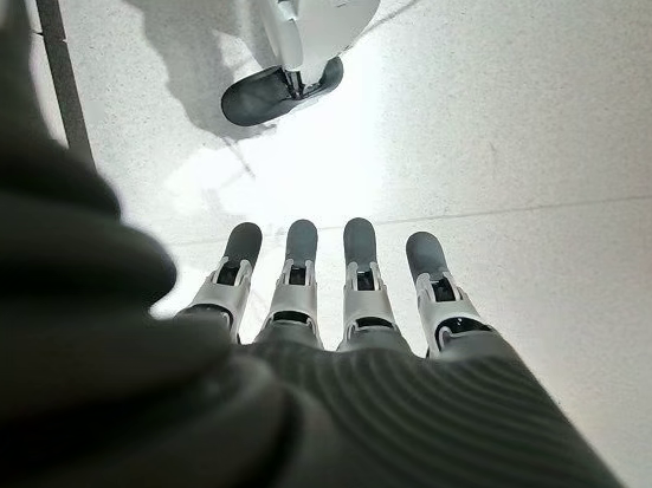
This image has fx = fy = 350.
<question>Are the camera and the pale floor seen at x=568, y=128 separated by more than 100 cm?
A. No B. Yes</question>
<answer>A</answer>
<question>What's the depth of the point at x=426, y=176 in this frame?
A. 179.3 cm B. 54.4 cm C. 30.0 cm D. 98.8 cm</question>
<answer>B</answer>
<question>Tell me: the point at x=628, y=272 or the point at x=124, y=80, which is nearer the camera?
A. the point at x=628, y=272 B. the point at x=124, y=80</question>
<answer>B</answer>
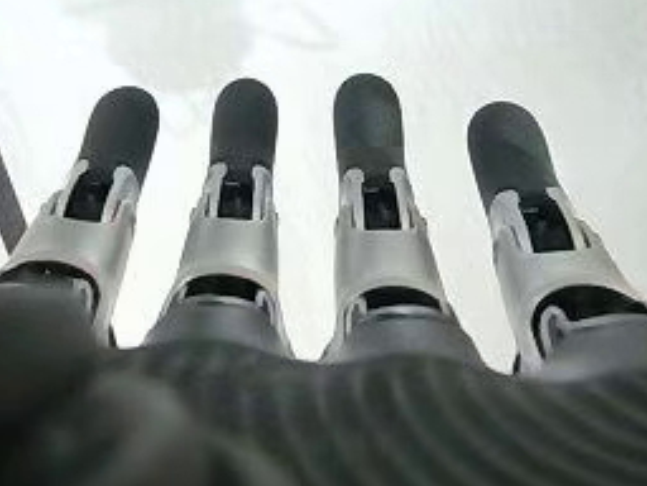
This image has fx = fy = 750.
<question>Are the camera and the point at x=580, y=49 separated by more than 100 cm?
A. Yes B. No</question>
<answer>B</answer>
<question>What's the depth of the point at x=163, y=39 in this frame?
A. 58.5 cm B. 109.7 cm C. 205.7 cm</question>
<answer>A</answer>
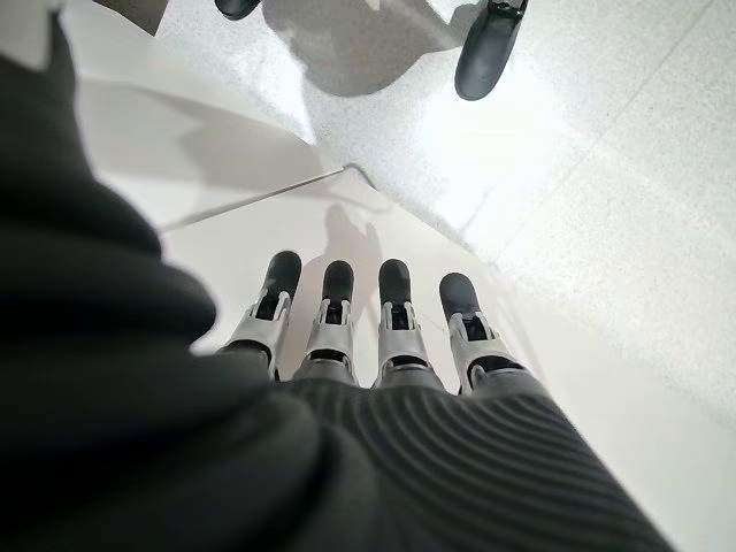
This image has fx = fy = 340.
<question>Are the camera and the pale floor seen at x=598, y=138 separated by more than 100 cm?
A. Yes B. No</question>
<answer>B</answer>
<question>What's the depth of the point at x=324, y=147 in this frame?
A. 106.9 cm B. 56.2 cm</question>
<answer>B</answer>
